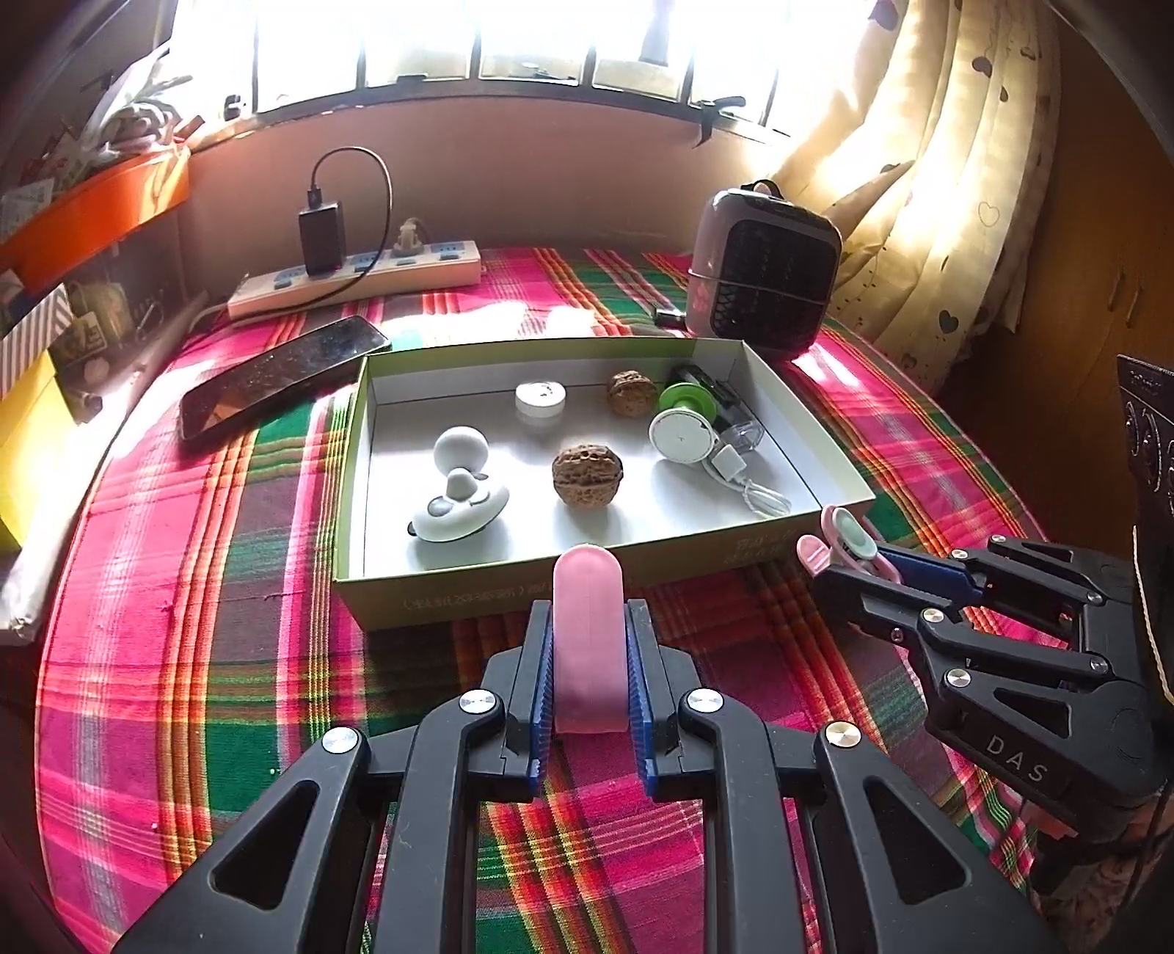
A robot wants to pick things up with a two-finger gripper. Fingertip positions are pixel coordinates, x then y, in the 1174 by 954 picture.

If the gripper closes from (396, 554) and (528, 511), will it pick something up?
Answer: Yes

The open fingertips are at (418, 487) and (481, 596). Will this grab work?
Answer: No

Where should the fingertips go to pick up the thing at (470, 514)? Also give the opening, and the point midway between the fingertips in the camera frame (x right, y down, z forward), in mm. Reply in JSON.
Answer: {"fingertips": [[411, 500], [521, 551]], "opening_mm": 57, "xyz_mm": [-53, 11, 189]}

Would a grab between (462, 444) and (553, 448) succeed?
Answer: No

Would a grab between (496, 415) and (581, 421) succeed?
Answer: Yes

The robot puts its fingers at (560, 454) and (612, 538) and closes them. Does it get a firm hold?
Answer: Yes

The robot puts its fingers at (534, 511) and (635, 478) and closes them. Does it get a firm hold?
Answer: Yes

